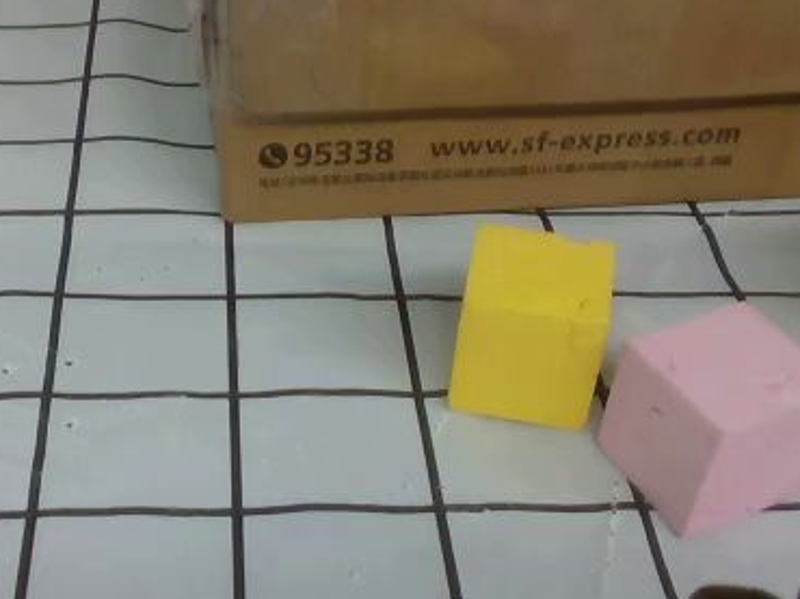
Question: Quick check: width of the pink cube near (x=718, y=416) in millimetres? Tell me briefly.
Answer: 50 mm

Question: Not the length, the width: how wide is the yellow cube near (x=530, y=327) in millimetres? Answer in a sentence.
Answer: That'd be about 36 mm.

